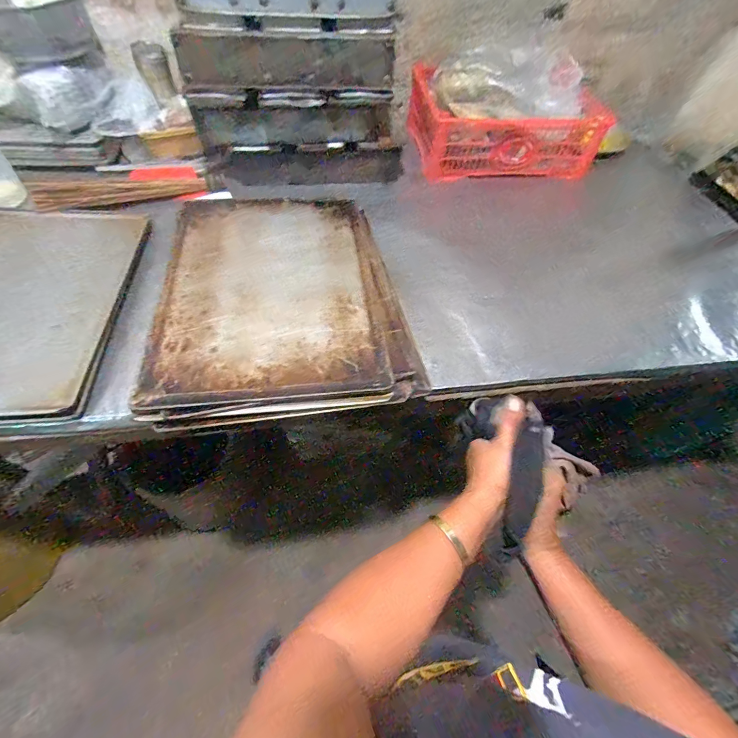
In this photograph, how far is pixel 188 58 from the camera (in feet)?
2.08

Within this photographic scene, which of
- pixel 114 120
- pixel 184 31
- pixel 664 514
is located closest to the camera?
pixel 184 31

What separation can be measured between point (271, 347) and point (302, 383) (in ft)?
0.24

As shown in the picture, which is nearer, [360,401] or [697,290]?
[360,401]

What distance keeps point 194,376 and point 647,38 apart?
1.48 m

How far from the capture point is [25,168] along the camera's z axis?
2.449 feet

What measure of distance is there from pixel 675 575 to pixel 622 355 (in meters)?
1.04

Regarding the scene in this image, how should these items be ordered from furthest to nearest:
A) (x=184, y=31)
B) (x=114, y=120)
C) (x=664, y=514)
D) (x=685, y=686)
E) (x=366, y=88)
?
1. (x=664, y=514)
2. (x=114, y=120)
3. (x=366, y=88)
4. (x=184, y=31)
5. (x=685, y=686)

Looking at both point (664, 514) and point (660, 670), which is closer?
point (660, 670)

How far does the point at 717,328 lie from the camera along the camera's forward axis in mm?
688

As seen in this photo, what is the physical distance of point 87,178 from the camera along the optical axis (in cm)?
79.1

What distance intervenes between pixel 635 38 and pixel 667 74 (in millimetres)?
142

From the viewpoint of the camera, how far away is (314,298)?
1.892 feet

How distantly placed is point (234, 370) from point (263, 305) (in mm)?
127

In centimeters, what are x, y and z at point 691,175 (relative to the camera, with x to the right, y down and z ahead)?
(83.1, -50.0, 94.2)

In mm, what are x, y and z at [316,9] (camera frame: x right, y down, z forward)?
(-87, -593, 603)

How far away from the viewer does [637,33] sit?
3.384 feet

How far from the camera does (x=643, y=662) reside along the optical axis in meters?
0.32

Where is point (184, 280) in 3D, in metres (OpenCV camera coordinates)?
(-0.290, -0.140, 0.573)

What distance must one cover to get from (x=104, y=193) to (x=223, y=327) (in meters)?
0.53

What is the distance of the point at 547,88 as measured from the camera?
86.3cm

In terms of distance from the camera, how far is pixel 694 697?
1.000ft
